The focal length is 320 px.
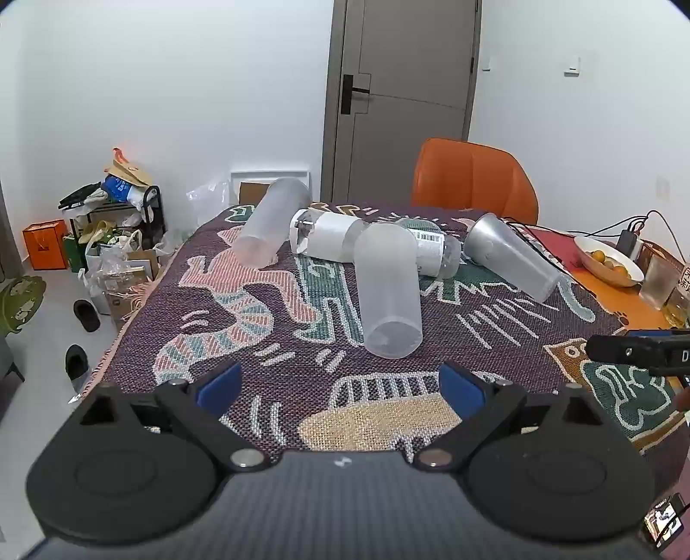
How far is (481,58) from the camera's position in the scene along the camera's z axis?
53.72 inches

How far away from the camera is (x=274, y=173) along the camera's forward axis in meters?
1.694

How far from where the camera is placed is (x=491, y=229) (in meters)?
0.439

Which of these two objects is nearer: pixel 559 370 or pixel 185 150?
pixel 559 370

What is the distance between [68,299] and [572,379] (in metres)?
2.217

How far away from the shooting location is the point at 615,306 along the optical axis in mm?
428

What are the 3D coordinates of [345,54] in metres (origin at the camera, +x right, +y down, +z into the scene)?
(0.014, -1.233, 1.365)

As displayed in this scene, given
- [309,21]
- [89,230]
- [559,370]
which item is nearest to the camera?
[559,370]

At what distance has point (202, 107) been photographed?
1429 millimetres

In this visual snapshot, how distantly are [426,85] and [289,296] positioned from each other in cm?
169.2

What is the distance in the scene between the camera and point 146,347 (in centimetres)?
27.9

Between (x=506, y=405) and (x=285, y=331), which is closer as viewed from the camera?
(x=506, y=405)

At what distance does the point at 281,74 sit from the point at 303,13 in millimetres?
387

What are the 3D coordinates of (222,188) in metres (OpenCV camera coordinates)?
(-0.636, -0.530, 1.566)

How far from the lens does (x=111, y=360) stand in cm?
26.2

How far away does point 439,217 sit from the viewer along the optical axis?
2.060 ft

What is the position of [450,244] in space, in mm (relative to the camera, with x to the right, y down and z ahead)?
(142, -58, 407)

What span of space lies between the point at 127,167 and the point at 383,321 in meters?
1.831

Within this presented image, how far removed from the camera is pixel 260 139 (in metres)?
1.589

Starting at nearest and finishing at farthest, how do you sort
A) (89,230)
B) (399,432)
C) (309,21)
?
(399,432), (309,21), (89,230)

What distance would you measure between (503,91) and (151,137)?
192.6cm

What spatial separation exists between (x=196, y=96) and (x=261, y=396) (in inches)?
69.19

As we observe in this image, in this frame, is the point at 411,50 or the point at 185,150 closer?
the point at 411,50
